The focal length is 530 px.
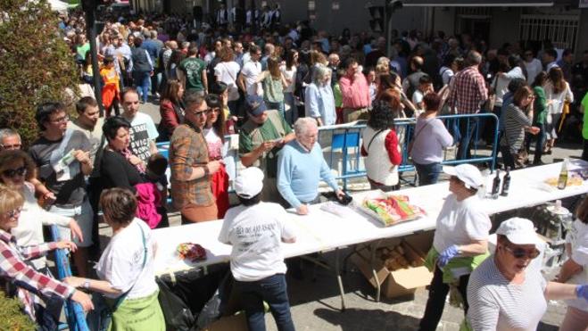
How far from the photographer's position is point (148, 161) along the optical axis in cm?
497

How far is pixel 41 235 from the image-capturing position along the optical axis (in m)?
3.87

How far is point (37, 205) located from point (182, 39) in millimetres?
13267

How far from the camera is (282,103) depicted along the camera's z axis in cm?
1012

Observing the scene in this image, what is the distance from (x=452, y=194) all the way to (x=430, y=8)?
1549 cm

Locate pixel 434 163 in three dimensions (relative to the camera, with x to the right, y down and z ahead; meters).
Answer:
(1.60, -0.02, 6.06)

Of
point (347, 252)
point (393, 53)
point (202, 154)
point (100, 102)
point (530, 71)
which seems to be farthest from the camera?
point (393, 53)

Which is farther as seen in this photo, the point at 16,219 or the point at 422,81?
the point at 422,81

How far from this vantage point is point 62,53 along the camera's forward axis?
19.5 ft

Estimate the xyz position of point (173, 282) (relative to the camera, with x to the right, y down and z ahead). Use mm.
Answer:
(-916, 888, 4027)

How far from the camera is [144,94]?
13.4 m

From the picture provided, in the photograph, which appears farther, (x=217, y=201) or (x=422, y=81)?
(x=422, y=81)

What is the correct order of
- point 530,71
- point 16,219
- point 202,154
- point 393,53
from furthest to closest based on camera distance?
point 393,53 → point 530,71 → point 202,154 → point 16,219

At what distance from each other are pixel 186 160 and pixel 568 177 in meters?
4.23

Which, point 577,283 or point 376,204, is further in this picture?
point 376,204

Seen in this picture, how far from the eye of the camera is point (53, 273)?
5.34 m

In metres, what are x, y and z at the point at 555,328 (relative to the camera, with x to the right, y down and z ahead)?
(2.26, 1.41, 4.57)

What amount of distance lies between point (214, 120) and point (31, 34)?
2.27 m

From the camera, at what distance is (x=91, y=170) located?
4.62 meters

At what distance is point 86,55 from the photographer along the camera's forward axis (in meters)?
11.5

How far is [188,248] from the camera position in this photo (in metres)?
4.16

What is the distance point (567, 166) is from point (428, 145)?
1.53 m

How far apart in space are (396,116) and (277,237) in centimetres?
464
